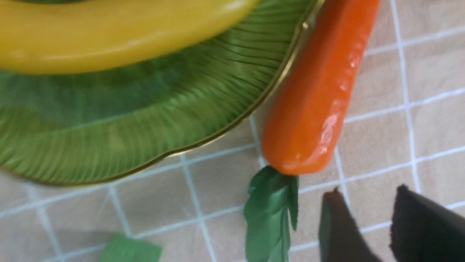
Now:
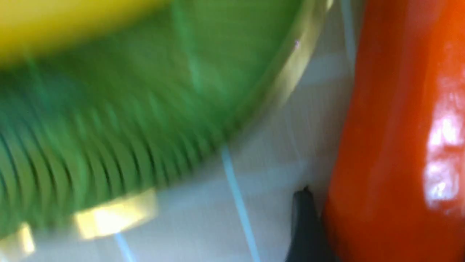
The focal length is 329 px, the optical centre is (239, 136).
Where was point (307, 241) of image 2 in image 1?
on the gripper
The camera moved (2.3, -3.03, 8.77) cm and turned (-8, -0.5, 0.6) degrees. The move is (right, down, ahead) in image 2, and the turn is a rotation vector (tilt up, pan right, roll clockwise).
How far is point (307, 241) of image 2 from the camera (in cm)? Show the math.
In image 1: it moves with the camera, so can't triangulate
Depth: about 8.4 cm
